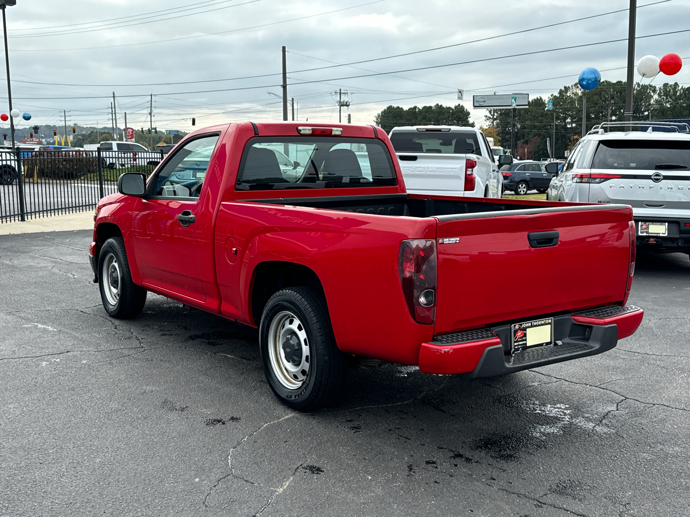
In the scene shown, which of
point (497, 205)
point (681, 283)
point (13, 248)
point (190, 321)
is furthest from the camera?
point (13, 248)

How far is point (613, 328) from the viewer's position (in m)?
3.86

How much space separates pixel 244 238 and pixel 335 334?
1.03 meters

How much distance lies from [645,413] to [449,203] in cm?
222

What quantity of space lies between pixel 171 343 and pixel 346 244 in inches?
108

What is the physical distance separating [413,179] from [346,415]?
7.74 metres

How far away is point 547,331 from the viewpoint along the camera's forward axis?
3795 mm

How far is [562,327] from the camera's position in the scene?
3867 mm

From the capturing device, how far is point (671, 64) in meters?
18.0

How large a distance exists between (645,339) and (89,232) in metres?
12.0

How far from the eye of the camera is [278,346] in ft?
14.2

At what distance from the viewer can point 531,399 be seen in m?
4.51

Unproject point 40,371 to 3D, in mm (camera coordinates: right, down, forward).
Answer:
(-2302, 856, 4934)

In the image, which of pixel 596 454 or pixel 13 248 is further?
pixel 13 248

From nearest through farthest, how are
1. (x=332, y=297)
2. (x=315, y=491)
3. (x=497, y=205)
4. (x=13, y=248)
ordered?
(x=315, y=491) → (x=332, y=297) → (x=497, y=205) → (x=13, y=248)

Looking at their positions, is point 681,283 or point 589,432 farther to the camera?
point 681,283

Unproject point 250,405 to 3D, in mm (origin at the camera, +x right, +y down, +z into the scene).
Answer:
(-622, 970, 4309)

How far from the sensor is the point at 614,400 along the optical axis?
4457 mm

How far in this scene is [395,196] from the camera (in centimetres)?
576

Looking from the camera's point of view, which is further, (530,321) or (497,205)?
(497,205)

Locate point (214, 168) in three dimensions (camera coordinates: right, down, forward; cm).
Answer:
(-98, -68, 491)

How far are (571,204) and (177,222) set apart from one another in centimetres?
298

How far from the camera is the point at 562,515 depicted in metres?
2.97
